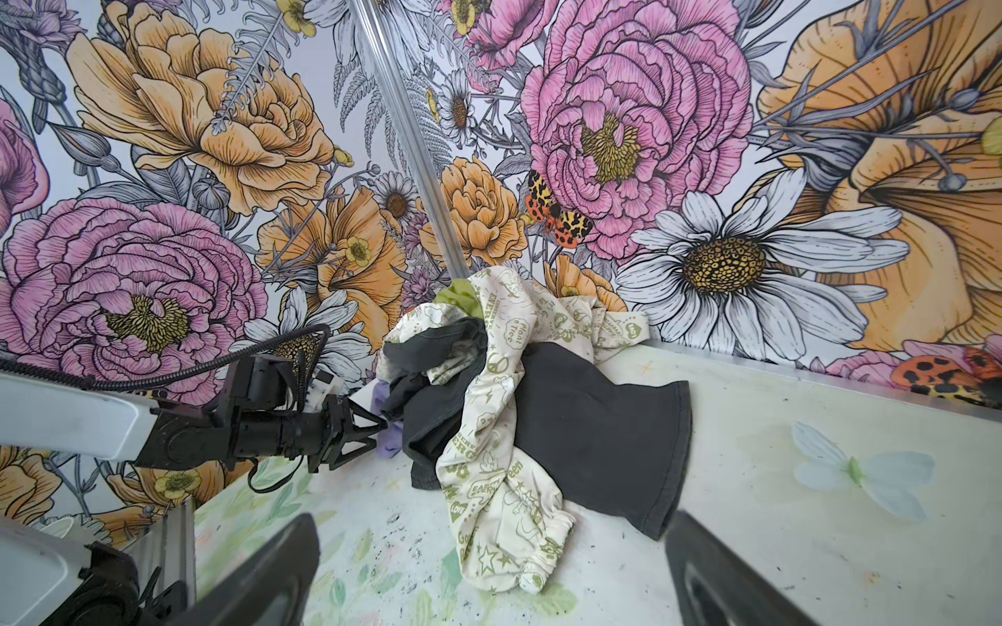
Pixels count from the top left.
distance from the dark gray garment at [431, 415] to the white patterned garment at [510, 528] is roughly 19 centimeters
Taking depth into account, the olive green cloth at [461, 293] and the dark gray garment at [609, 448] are 31 centimeters apart.
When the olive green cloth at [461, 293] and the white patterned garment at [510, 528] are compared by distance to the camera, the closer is the white patterned garment.
